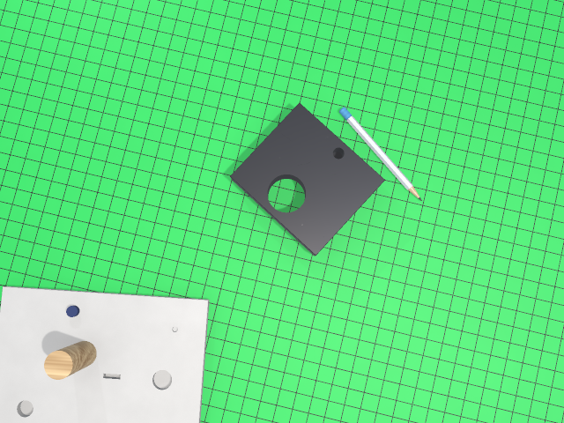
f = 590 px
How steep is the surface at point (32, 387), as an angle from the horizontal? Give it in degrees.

Roughly 0 deg

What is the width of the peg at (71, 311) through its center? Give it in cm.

Roughly 1 cm

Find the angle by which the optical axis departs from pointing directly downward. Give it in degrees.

Roughly 5 deg

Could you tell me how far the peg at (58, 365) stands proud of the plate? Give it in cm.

Roughly 7 cm

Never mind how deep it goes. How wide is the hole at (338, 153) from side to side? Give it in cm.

Roughly 1 cm

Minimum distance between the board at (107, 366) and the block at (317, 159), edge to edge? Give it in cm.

Roughly 11 cm

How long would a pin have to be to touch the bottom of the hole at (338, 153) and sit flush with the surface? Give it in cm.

Roughly 2 cm

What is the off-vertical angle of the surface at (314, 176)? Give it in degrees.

Roughly 90 deg

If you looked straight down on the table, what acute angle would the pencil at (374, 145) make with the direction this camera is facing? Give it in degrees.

Roughly 38 deg

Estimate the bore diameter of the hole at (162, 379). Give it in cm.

Roughly 2 cm

